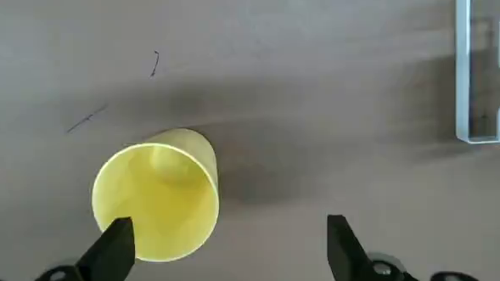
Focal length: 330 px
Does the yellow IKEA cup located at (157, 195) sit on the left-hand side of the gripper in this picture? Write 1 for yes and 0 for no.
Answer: 1
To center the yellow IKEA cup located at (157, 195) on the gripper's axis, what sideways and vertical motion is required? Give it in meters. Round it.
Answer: Left by 0.06 m, down by 0.03 m.
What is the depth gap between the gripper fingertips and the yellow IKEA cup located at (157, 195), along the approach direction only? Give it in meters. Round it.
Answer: 0.09 m.
